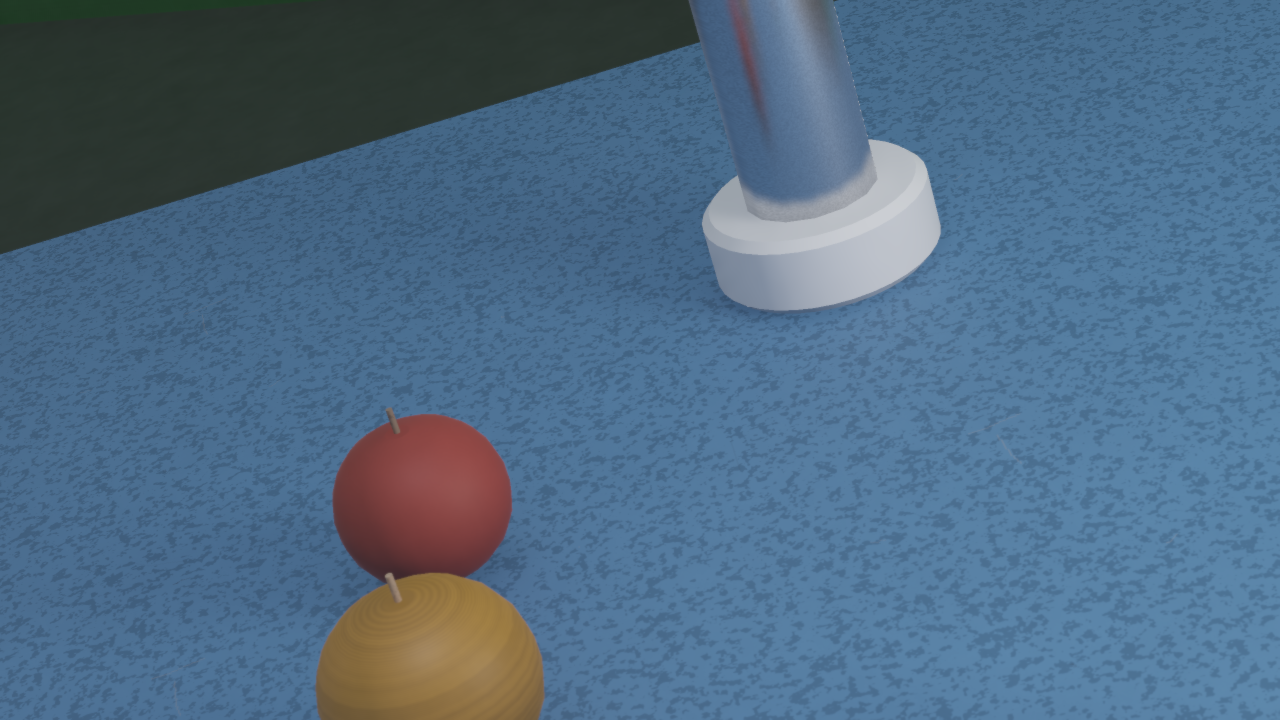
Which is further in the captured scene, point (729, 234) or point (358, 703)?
point (729, 234)

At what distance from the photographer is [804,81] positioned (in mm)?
1065

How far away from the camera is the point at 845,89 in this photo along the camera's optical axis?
42.53 inches

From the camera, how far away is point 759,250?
1085 mm

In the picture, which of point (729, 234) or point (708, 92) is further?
point (708, 92)

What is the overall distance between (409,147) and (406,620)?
577mm

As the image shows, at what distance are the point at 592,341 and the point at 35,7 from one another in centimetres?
298.5

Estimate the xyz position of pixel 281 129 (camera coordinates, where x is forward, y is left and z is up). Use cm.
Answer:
(326.1, 45.0, 28.9)

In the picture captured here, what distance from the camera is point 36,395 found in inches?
48.58

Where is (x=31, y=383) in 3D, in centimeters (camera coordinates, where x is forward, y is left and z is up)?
(124.7, 29.2, -1.1)

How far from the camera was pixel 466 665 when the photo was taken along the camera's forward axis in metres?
0.831

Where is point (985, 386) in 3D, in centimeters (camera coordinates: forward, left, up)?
(100.4, -13.3, -1.0)

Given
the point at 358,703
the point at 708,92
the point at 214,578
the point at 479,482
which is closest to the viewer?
the point at 358,703

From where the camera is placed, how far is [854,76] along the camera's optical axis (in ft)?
4.267

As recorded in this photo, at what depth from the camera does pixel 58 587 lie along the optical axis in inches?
41.93

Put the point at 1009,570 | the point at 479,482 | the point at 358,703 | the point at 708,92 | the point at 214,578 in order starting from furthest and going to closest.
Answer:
1. the point at 708,92
2. the point at 214,578
3. the point at 479,482
4. the point at 1009,570
5. the point at 358,703

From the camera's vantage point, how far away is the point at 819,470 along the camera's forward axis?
3.227 ft

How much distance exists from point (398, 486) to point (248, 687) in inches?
3.71

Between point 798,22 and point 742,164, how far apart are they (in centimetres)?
7.2

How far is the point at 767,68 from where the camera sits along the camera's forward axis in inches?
41.74

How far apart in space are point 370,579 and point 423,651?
17.7 cm

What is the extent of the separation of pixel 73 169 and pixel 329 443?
7.624 feet

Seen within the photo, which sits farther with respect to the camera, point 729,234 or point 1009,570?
point 729,234
